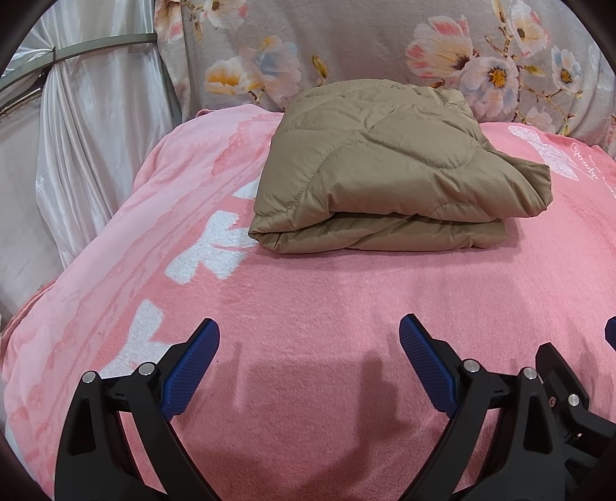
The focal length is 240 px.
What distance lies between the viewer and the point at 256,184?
337mm

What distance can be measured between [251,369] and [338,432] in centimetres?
6.6

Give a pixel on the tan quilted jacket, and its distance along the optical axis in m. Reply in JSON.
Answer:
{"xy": [385, 170], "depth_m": 0.143}

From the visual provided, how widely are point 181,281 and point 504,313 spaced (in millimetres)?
276

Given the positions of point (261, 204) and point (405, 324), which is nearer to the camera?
point (405, 324)

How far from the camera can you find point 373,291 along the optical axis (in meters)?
0.16

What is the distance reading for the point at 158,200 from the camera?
0.39 m

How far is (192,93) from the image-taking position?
0.53 m

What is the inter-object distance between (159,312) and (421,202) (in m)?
0.23

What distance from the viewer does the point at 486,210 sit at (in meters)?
0.14

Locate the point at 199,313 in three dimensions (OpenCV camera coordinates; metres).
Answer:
(-0.088, 0.051, 0.173)

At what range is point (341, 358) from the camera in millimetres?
130

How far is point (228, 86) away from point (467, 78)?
0.66m

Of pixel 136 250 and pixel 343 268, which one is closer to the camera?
pixel 343 268

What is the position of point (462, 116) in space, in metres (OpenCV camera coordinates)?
(0.181, -0.156, 0.199)

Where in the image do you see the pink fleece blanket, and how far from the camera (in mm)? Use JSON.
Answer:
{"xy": [316, 308], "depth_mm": 162}

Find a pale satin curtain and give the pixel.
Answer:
(85, 123)

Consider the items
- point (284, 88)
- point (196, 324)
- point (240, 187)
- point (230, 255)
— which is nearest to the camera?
point (196, 324)

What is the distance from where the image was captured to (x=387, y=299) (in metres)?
0.16

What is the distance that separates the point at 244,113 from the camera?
1.764 ft
